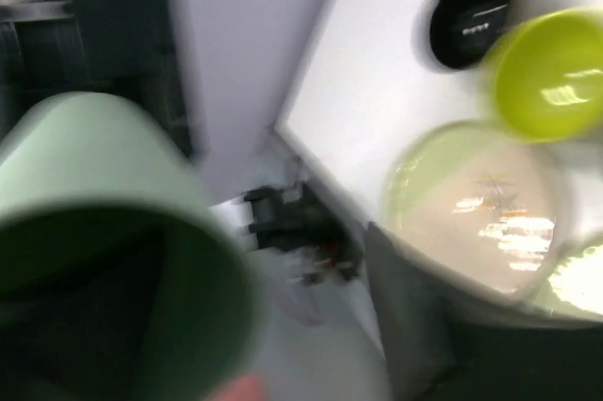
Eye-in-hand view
Question: If this photo were rotated 180 degrees, would the plate at <478, 217> end up left of centre?
A: no B: yes
Answer: B: yes

Question: Cutting the print down the middle and keeping only the left piece, would you still have most of the bowl at <551, 75>?
A: yes B: no
Answer: B: no

Question: To find the dark cup at <469, 14> in a copy of this photo rotated 180 degrees, should you look on the left or right?
A: left B: right
Answer: A: left

Question: Dragging the bowl at <551, 75> to the left in the image: toward the centre or away from the centre?
A: away from the centre B: toward the centre
Answer: B: toward the centre

